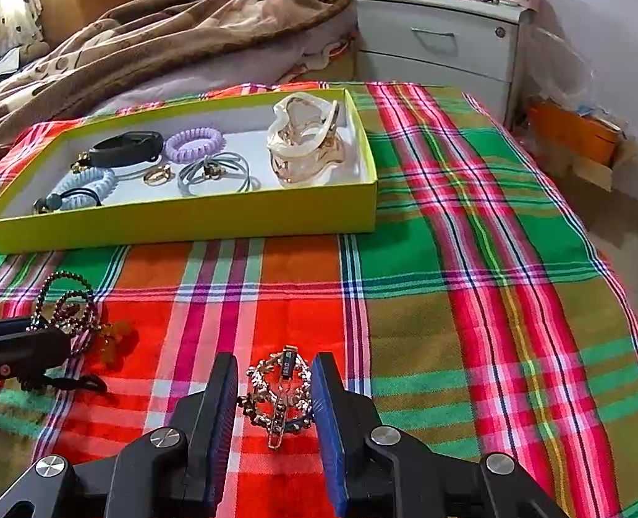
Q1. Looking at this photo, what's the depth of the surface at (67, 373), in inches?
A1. Close to 5.9 in.

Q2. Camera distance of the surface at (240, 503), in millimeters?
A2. Somewhere near 116 mm.

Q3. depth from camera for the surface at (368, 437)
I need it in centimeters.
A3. The camera is 8.0 cm from the surface at (368, 437).

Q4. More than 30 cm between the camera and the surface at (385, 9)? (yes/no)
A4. yes

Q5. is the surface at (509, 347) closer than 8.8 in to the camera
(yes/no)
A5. yes

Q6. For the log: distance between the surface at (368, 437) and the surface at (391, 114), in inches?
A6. Roughly 12.1 in.

